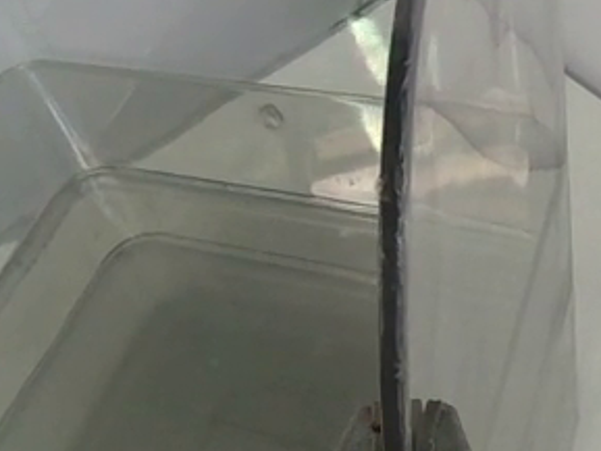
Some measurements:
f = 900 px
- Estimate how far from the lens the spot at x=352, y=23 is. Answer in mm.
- 620mm
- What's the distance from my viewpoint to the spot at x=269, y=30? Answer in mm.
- 669mm
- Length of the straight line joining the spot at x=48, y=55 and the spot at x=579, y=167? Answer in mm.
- 333mm
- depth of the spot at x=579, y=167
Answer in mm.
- 490mm
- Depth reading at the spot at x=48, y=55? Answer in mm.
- 593mm
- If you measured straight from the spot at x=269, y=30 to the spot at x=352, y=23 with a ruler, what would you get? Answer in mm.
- 75mm
